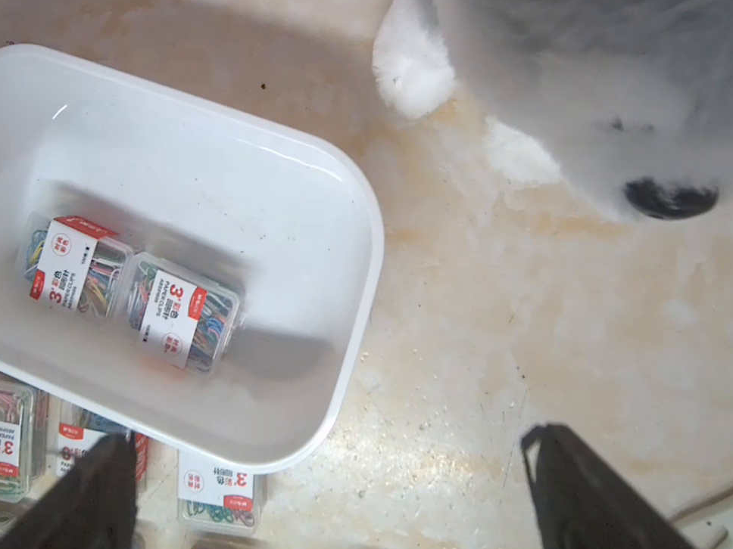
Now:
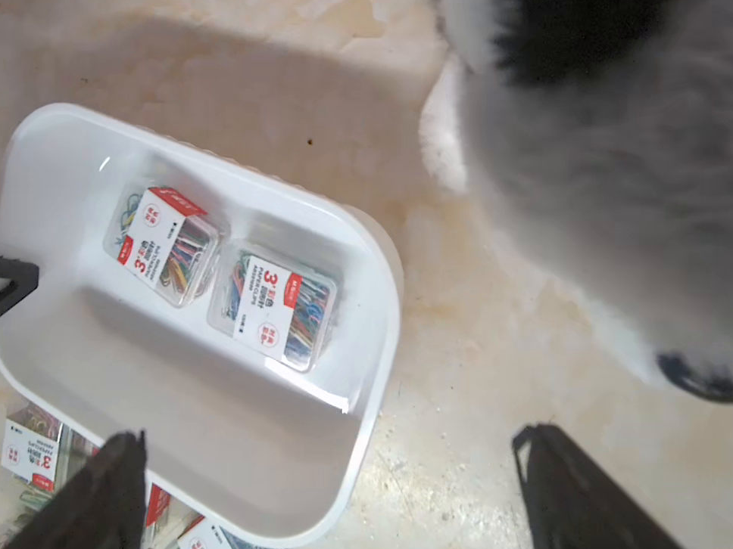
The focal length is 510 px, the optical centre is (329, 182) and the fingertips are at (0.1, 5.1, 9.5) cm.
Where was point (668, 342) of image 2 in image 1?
[637, 166]
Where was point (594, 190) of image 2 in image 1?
out of view
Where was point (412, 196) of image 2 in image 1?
[369, 130]
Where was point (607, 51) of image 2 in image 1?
out of view
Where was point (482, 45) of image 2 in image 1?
out of view
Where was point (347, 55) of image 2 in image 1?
out of view
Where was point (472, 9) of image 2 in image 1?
out of view
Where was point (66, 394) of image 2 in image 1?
[31, 360]
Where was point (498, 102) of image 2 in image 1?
out of view
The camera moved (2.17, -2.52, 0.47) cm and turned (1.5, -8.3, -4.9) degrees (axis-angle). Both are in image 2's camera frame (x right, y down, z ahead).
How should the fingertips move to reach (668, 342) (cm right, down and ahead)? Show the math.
Match in image 1: (637, 166)
Lens distortion: small, but non-square pixels can throw off triangulation
Estimated depth ≈ 11.0 cm
Right of the camera ≈ 7.3 cm
Down from the camera ≈ 3.2 cm
Offset = (right, down, depth) − fingertips = (7.3, 3.2, 11.0) − (0.1, 5.1, 9.5) = (7.2, -1.9, 1.5) cm
Between the fingers? no
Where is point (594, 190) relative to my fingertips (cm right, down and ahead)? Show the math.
Match in image 1: out of view, so can't triangulate
Estimated depth ≈ 8.2 cm
Right of the camera = (x − centre x) × depth / focal length = (594 − 329) × 8.2 / 510 = 4.3 cm
Down from the camera = (y − centre y) × depth / focal length = (190 − 182) × 8.2 / 510 = 0.1 cm
Offset = (right, down, depth) − fingertips = (4.3, 0.1, 8.2) − (0.1, 5.1, 9.5) = (4.2, -5.0, -1.3) cm
Between the fingers? no
